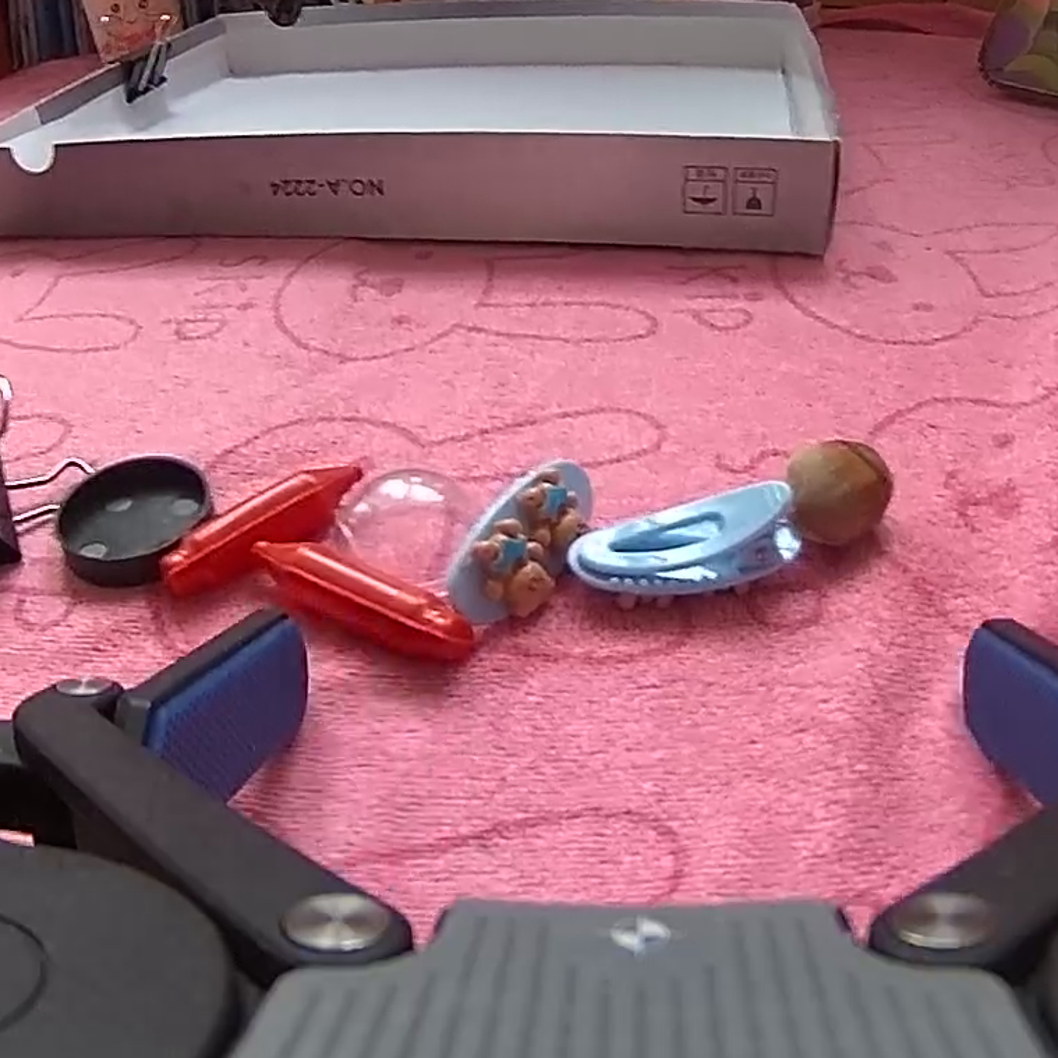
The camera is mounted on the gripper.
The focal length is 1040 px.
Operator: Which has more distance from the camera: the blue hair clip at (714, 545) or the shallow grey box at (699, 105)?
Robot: the shallow grey box
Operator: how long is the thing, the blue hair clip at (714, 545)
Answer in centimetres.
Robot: 4 centimeters
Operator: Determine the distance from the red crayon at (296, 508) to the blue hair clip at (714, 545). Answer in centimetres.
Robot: 8 centimeters
